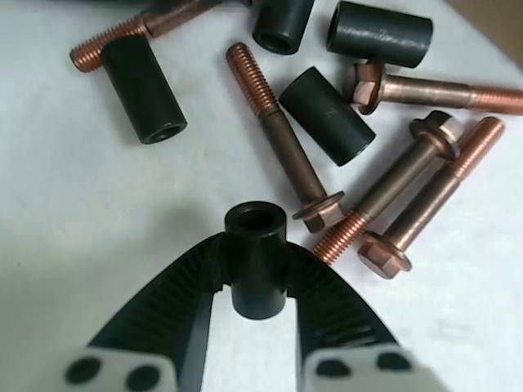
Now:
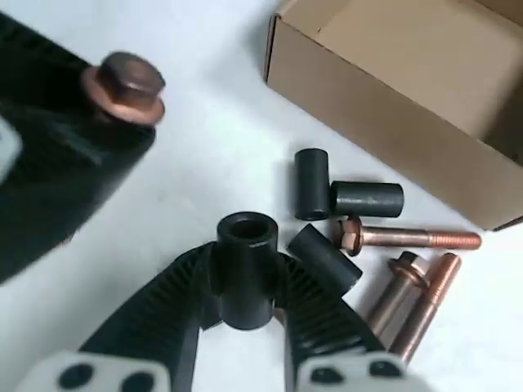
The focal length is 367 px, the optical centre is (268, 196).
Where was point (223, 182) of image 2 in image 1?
hidden
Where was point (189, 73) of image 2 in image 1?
out of view
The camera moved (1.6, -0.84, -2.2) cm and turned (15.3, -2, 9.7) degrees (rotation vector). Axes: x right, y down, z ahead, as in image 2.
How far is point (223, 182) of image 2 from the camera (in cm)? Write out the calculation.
Match in image 1: hidden, so can't triangulate
Depth ≈ 20.8 cm
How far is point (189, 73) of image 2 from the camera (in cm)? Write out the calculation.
Match in image 1: out of view, so can't triangulate
Depth ≈ 23.1 cm
